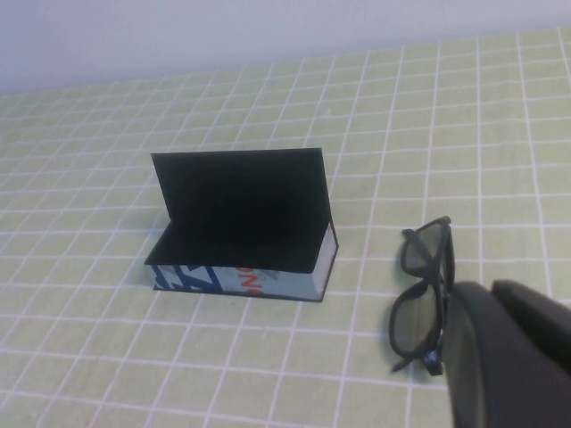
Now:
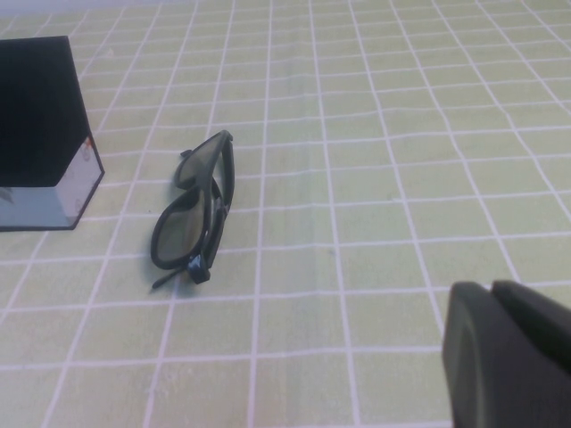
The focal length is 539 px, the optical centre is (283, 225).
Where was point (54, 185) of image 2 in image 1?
[311, 272]
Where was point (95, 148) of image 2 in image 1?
[333, 229]
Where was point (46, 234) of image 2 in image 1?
[300, 304]
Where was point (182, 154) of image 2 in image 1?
[404, 232]
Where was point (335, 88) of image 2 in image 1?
[550, 159]
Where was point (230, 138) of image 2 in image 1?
[449, 221]
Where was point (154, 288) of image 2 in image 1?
[394, 371]
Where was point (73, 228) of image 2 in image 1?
[320, 301]
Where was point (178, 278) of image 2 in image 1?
[413, 363]
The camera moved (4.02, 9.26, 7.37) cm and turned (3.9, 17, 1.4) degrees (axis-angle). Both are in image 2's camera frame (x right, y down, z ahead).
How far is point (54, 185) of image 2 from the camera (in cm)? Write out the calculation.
Same point in image 1: (311, 272)
Lens distortion: small
With the camera's turn undone = (311, 272) rotated by (-3.9, -17, -1.4) degrees = (150, 313)
Disparity in y = 313 - 185 = 128 px
Pixels from centre = 313 - 225 = 88 px
Depth = (focal length · move down - pixels from centre · move ahead) / disparity = (539 · 9.26 - 88 · 7.37) / 128 = (4991.14 - 648.56) / 128 = 4342.58 / 128 = 33.9 cm
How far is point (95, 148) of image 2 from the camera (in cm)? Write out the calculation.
Same point in image 1: (333, 229)
Lens distortion: small
With the camera's turn undone = (333, 229) rotated by (-3.9, -17, -1.4) degrees = (172, 267)
Disparity in y = 267 - 148 = 119 px
Pixels from centre = 267 - 225 = 42 px
Depth = (focal length · move down - pixels from centre · move ahead) / disparity = (539 · 9.26 - 42 · 7.37) / 119 = (4991.14 - 309.54) / 119 = 4681.6 / 119 = 39.3 cm
